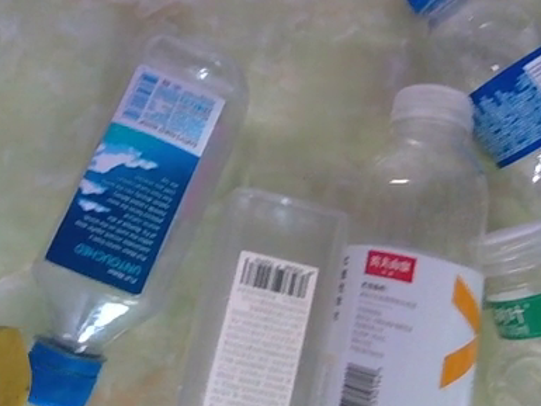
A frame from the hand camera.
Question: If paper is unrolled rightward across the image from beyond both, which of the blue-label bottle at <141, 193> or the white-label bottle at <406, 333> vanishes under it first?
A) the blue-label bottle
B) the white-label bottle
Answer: A

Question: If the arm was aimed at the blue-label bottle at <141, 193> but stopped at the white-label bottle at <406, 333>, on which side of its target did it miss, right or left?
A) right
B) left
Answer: A

